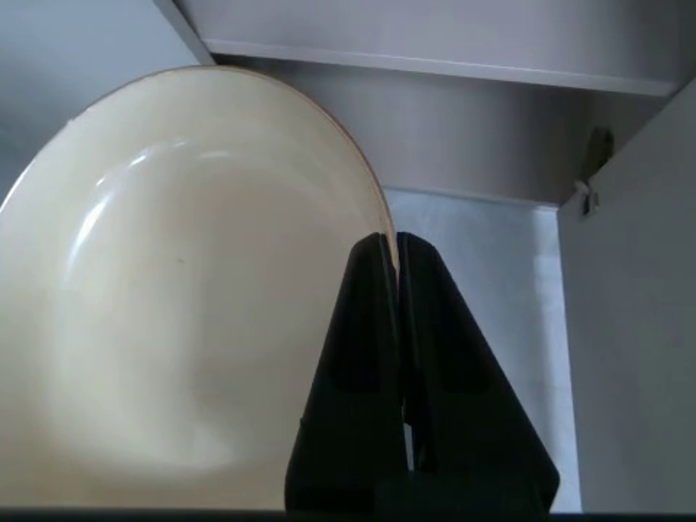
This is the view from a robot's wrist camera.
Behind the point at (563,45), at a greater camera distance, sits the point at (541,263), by 33 cm.
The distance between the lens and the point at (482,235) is 76 cm.
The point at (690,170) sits 36 cm from the camera.
